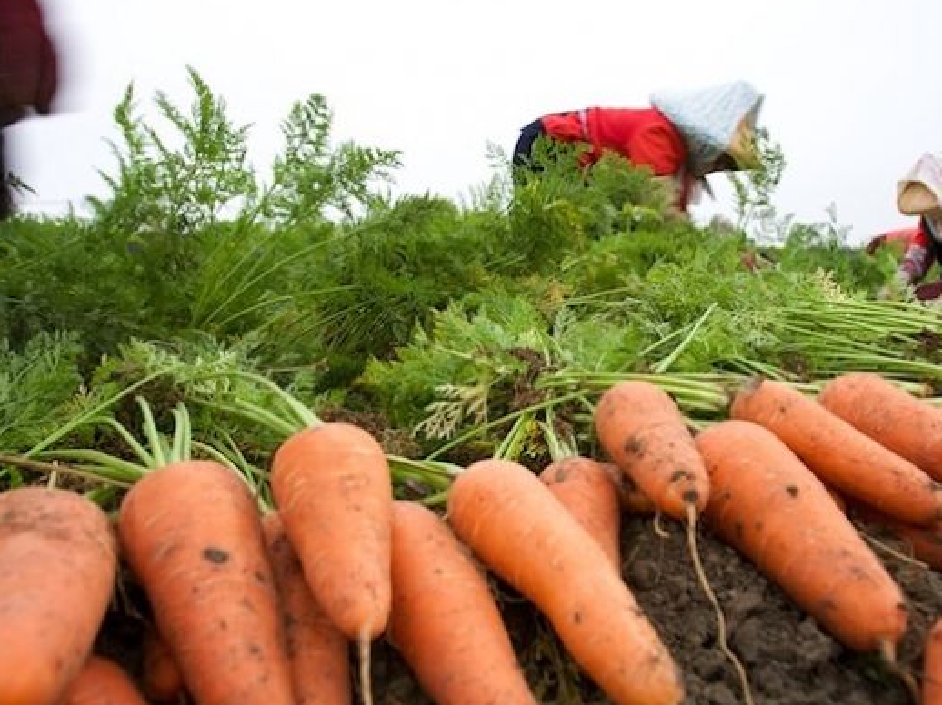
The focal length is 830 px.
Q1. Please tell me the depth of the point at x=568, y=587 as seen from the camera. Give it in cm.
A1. The point at x=568, y=587 sits about 71.2 cm away.

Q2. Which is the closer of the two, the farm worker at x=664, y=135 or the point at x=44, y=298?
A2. The point at x=44, y=298 is nearer the lens.

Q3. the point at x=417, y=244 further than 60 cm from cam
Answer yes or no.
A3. yes

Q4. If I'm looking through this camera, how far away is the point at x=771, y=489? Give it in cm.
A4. It's 79.3 cm away.

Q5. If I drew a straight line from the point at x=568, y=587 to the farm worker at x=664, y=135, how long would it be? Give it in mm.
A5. Just about 1976 mm.

